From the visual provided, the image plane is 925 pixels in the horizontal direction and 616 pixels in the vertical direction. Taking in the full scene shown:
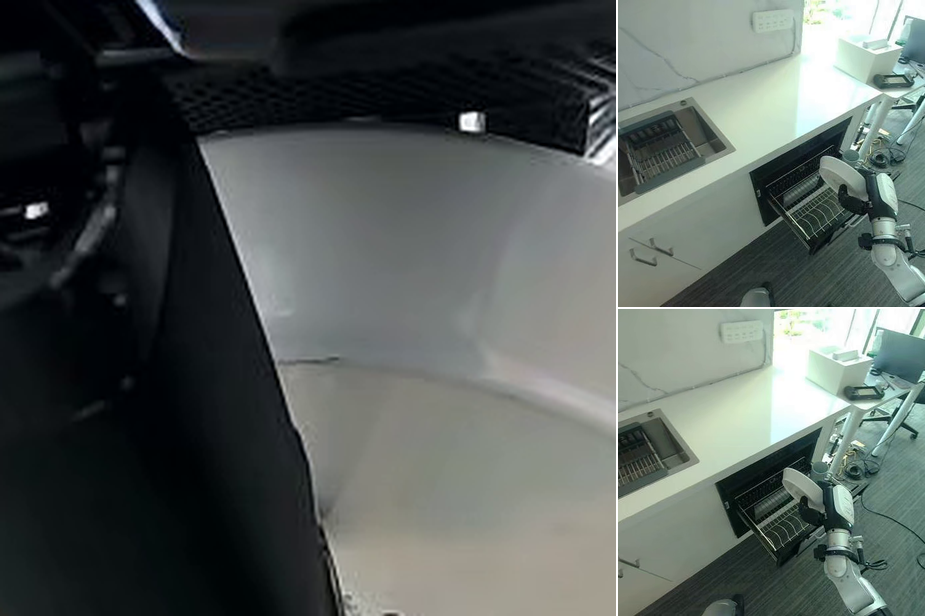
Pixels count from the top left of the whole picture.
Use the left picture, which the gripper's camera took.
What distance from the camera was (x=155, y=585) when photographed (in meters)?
0.065

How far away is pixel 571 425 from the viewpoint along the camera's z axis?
10.1 centimetres

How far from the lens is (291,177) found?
0.337 feet

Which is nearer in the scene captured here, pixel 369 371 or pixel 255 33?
pixel 255 33

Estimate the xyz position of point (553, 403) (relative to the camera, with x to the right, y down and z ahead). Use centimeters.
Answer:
(3.0, 1.2, 9.9)

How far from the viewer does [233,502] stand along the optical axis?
0.065 meters

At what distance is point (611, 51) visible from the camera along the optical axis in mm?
67

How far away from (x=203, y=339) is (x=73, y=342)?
0.011m

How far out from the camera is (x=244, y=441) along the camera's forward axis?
0.066 metres

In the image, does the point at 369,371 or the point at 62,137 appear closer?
the point at 62,137

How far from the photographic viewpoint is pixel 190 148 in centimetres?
6.6

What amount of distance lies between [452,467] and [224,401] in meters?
0.052

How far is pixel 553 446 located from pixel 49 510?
67 mm

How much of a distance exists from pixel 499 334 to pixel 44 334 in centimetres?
6.2

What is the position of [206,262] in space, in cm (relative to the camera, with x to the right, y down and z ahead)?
(-0.8, -0.4, 6.4)

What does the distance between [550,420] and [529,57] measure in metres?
0.047

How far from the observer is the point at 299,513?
3.03 inches

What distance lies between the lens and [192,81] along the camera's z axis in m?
0.079

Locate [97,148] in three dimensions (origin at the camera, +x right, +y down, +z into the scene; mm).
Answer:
(-15, -11, 57)

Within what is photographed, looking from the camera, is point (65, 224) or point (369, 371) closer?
point (65, 224)

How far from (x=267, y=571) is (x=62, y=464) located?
0.074 ft
